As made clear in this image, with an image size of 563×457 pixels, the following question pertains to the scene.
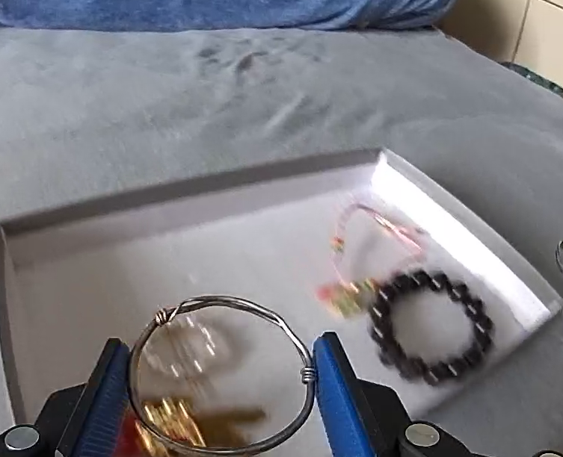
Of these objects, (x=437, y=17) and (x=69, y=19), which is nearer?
(x=69, y=19)

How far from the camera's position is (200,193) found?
0.291 meters

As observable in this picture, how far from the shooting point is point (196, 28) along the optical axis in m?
0.823

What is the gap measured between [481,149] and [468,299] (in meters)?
0.296

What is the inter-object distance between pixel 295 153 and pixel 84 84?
26.7cm

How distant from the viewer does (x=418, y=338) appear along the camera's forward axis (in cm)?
25.1

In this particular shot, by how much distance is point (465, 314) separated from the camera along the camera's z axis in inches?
10.70

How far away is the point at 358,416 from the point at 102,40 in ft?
2.407

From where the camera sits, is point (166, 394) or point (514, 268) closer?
point (166, 394)

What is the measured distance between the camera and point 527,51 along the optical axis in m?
1.343

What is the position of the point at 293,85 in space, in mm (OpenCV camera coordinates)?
(18, -179, 560)

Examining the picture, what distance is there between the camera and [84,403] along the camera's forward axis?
0.084 meters

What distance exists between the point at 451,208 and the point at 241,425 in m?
0.216

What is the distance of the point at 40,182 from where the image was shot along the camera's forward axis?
323 mm

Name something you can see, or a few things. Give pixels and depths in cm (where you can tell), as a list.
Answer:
- grey jewelry tray (150, 221): 28.0 cm
- thin silver wire bangle (225, 378)
- black bead bracelet (431, 337)

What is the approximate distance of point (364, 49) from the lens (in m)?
0.792

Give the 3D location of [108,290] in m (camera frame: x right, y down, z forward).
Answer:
(-0.097, 0.035, 0.245)

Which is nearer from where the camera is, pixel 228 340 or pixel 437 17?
pixel 228 340
